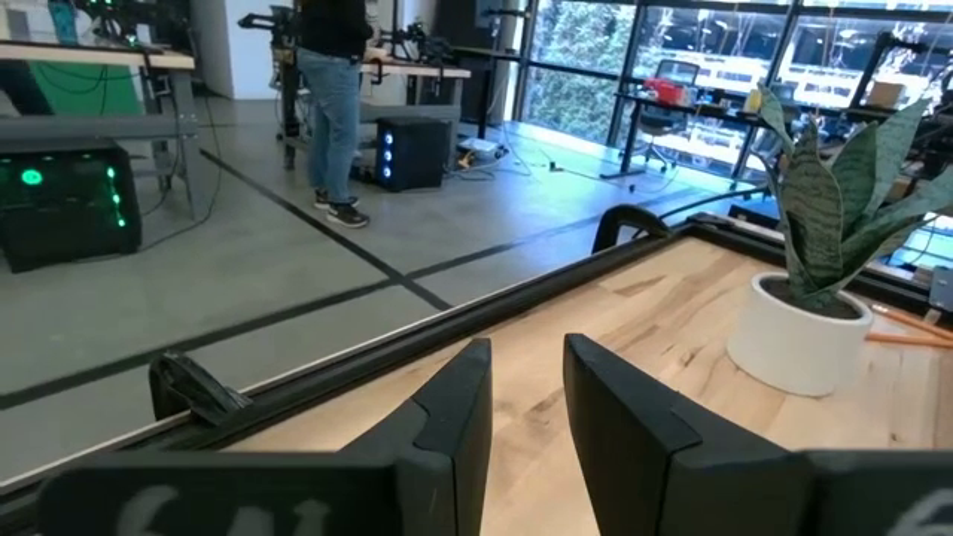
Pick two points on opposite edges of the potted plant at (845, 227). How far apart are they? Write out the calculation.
Actual size ≈ 21.9 cm
Opposite edges: (824, 394), (858, 133)
Apparent size = √((858 - 824)² + (394 - 133)²) = 263 px
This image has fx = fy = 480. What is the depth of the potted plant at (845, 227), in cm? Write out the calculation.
Depth = focal length × actual size / apparent size = 480 × 21.9 / 263 = 40.0 cm
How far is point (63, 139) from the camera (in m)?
2.202
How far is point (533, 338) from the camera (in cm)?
45.0
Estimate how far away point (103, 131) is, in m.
2.374
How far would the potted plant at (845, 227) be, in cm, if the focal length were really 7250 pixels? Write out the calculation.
Depth = focal length × actual size / apparent size = 7250 × 21.9 / 263 = 603.7 cm
